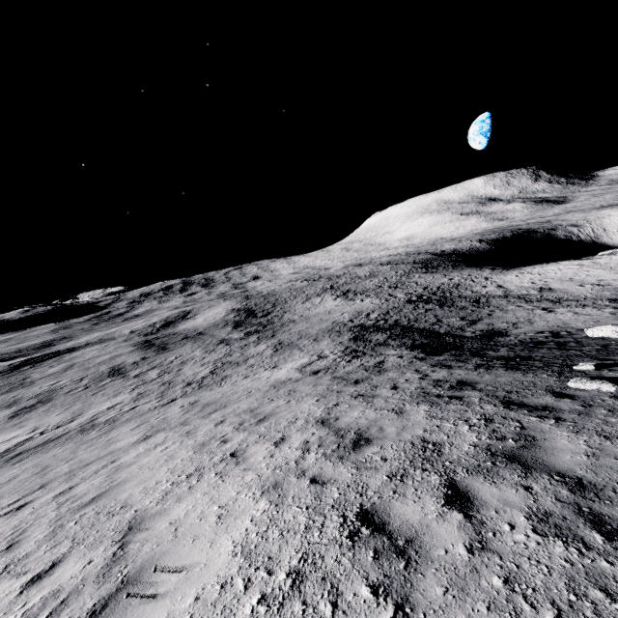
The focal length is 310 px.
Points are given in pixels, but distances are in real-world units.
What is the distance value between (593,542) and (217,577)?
11.7ft

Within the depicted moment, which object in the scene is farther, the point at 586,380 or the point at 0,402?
the point at 0,402

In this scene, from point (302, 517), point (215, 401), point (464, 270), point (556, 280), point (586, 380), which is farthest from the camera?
point (464, 270)

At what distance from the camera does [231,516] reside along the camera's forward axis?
4.37 metres

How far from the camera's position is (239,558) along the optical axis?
3.47 m

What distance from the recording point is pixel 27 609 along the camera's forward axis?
12.4ft

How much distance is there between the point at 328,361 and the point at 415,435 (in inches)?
534

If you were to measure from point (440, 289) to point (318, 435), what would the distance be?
43325mm

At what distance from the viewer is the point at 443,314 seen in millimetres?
31266

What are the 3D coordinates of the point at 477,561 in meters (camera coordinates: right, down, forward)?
(1.46, 2.19, 2.68)

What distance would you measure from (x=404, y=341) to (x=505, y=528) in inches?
763

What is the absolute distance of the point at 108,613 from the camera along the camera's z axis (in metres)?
3.29

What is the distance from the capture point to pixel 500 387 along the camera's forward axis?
24.1 ft

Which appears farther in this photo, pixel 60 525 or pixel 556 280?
pixel 556 280

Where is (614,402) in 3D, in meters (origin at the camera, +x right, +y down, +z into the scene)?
(5.28, 1.61, 5.34)

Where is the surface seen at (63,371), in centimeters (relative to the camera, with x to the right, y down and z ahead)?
(-3064, 777, 3853)

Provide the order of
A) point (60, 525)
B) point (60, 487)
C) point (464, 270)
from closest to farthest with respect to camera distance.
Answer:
point (60, 525) → point (60, 487) → point (464, 270)

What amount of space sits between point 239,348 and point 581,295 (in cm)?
3262

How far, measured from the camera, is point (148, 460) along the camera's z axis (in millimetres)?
8344

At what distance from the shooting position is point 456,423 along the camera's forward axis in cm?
561

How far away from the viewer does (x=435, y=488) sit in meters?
3.81

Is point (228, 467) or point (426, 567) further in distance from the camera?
point (228, 467)

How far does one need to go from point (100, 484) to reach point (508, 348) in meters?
15.6
